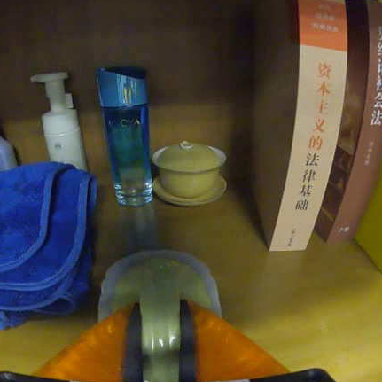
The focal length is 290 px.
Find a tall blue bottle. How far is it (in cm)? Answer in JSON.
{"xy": [125, 135], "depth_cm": 31.3}
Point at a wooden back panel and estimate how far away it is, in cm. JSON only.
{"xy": [133, 21], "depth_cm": 29.3}
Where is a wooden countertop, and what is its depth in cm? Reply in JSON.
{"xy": [319, 300], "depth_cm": 20.3}
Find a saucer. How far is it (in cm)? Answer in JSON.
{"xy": [190, 202], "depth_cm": 33.6}
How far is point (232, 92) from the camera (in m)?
0.349
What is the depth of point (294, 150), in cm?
21.0
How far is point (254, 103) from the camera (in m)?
0.340
